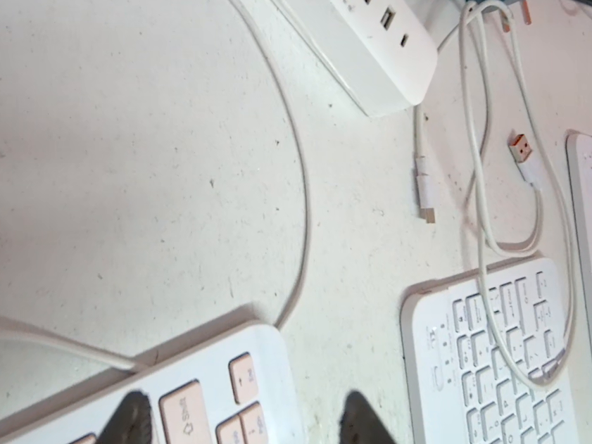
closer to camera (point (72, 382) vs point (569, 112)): Point (72, 382).
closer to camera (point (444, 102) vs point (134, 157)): Point (134, 157).
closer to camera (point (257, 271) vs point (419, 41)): Point (257, 271).
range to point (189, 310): 6.5 inches.
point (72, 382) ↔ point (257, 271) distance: 2.8 inches.
